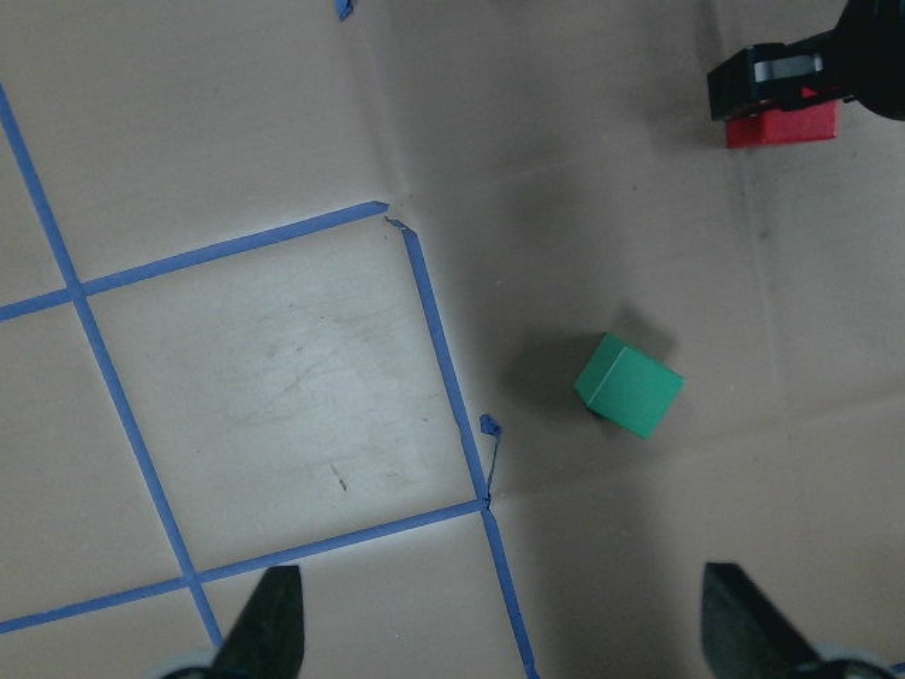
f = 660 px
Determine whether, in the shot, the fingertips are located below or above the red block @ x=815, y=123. below
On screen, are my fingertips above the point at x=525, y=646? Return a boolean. true
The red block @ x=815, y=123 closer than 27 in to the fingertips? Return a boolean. true
